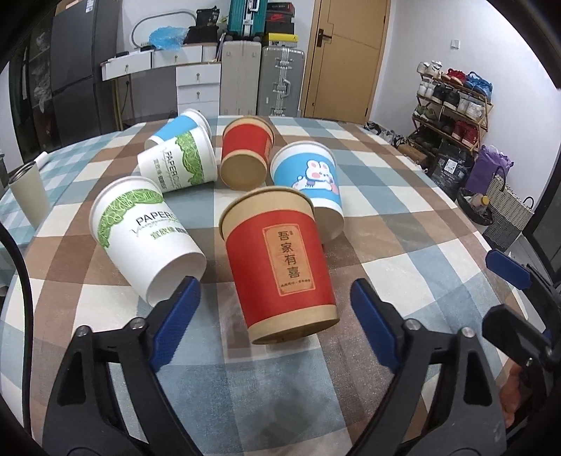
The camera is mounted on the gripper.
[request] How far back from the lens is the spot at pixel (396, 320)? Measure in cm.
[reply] around 7.2cm
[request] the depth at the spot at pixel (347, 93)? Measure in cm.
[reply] around 237.6cm
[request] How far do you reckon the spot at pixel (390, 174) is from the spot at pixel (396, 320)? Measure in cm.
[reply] around 37.6cm
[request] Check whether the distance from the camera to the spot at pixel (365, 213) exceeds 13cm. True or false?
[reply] true
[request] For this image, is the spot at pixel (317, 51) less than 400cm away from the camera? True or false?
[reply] true
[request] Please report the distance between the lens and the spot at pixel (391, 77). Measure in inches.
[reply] around 85.9in
